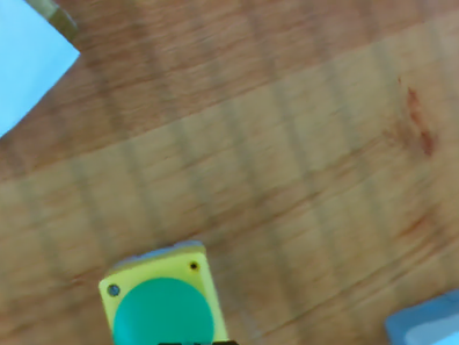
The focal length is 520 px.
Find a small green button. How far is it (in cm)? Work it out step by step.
Position in the image: (165, 315)
Edge pixels: (114, 326), (208, 304)
Size in pixels = √((208 − 114)² + (326 − 304)²) = 97 px
Real size ≈ 5.7 cm
Distance from the camera = focal length × real size / size in pixels = 520 × 5.7 / 97 = 30.6 cm
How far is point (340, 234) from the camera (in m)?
0.402
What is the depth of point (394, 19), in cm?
38.8
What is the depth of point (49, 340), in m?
0.399
